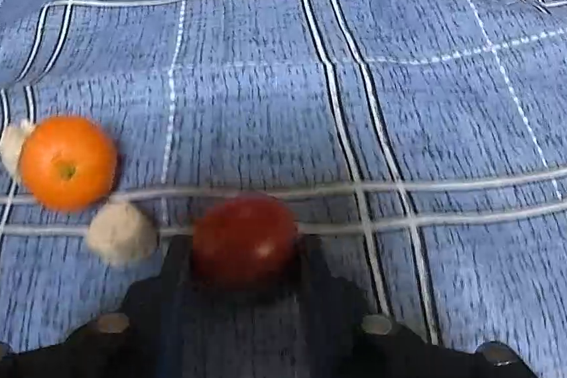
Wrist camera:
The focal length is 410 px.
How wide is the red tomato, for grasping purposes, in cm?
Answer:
2.9
